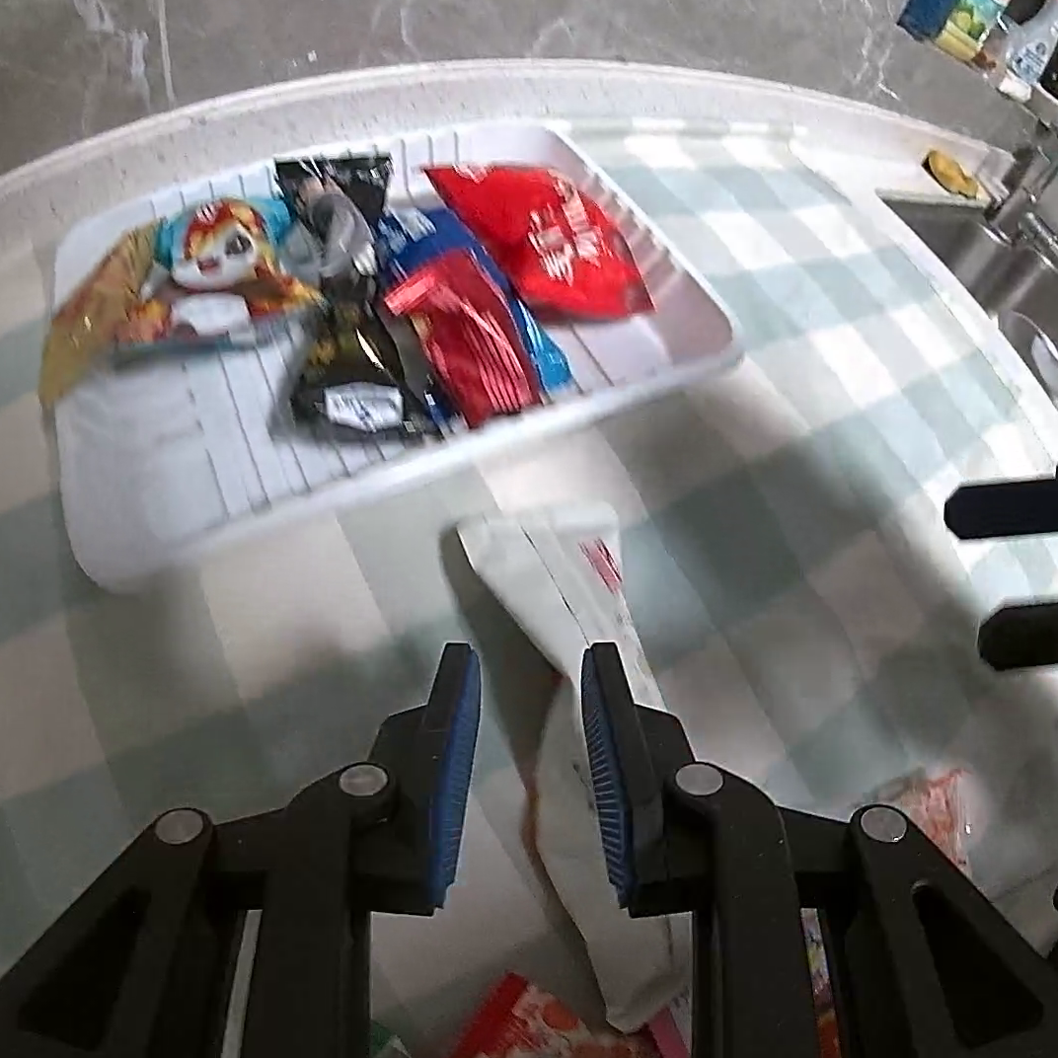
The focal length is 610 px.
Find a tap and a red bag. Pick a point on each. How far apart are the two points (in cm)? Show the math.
Tap: pixel (1010, 212), depth ≈ 64.9 cm
Red bag: pixel (456, 306), depth ≈ 19.5 cm
Offset in the image plane ≈ 87.1 cm
Depth offset = 64.9 − 19.5 = 45.4 cm
Straight-line distance = √(offset in the image plane² + depth offset²) = √(87.1² + 45.4²) = 98.2 cm
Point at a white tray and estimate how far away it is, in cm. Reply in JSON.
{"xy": [177, 453], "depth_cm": 20.2}
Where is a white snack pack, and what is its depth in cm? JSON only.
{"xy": [549, 565], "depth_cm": 18.8}
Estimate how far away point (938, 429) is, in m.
0.311
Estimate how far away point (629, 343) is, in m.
0.274
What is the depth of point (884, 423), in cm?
29.7
